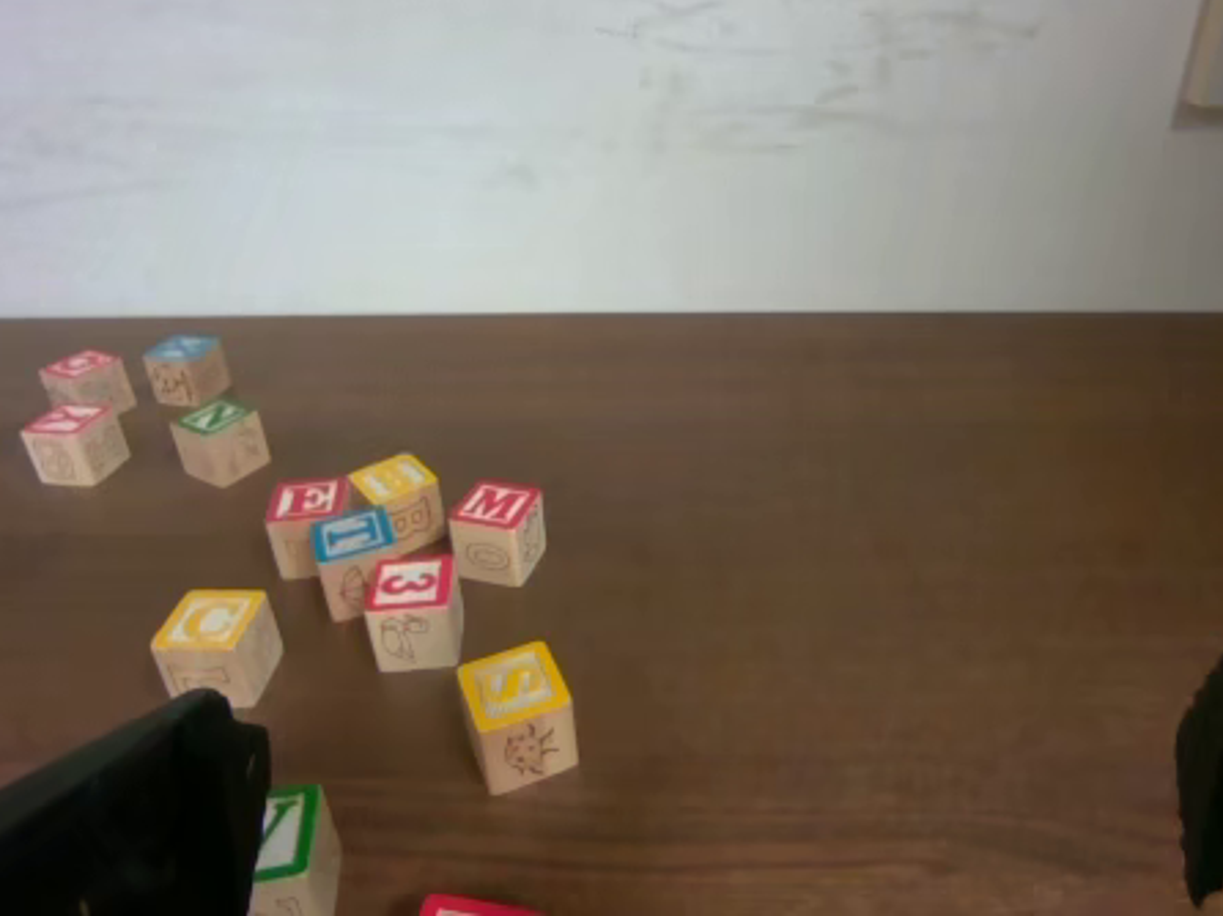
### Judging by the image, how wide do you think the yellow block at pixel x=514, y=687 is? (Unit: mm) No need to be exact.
29 mm

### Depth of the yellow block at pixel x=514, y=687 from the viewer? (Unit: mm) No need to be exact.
286 mm

